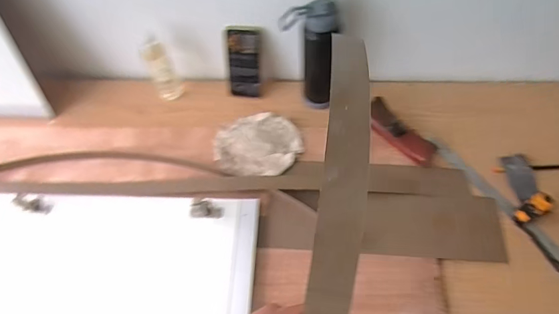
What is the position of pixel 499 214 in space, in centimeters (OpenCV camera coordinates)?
(42.0, 11.0, 74.7)

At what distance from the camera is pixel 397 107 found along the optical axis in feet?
3.061

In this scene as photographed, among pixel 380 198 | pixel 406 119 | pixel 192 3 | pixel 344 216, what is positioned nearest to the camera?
pixel 344 216

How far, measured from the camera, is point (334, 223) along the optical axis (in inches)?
13.21

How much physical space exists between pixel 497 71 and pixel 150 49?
2.672 feet

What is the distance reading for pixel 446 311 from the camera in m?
0.660

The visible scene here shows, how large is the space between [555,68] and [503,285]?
21.11 inches

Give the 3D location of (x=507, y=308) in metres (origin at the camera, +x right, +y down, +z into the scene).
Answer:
(0.388, 0.258, 0.669)

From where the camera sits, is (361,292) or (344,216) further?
(361,292)

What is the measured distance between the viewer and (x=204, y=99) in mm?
950

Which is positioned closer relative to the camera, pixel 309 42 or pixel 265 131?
pixel 309 42

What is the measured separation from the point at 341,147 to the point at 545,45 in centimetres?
80.7

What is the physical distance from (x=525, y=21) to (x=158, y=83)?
2.790 ft

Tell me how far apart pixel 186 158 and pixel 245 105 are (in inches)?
7.85

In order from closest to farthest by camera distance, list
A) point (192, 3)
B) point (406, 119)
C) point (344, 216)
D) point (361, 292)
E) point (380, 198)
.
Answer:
1. point (344, 216)
2. point (361, 292)
3. point (380, 198)
4. point (192, 3)
5. point (406, 119)

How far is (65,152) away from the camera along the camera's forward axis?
855 millimetres

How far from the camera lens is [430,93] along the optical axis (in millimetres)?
914

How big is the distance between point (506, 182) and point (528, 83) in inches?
8.99

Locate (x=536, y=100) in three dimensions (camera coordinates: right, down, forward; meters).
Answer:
(0.543, -0.119, 0.828)

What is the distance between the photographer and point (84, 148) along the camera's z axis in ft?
2.832

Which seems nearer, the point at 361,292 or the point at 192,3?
the point at 361,292

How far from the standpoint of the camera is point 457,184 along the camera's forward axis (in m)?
0.745

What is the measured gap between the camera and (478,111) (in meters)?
0.873
